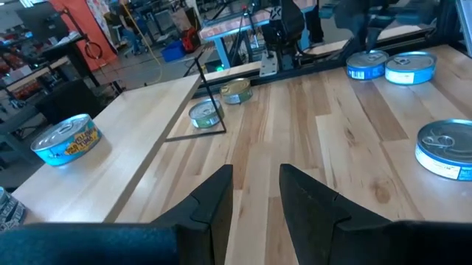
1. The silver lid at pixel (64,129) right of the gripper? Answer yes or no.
no
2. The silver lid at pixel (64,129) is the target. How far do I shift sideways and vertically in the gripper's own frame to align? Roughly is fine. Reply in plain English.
The alignment correction needed for the silver lid at pixel (64,129) in gripper coordinates is 27 centimeters to the left and 6 centimeters down.
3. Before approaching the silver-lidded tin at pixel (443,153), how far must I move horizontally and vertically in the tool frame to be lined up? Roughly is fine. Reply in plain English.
Move the gripper 25 centimeters to the right and 7 centimeters down.
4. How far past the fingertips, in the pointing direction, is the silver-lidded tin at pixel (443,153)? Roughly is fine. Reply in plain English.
About 17 centimeters along the axis.
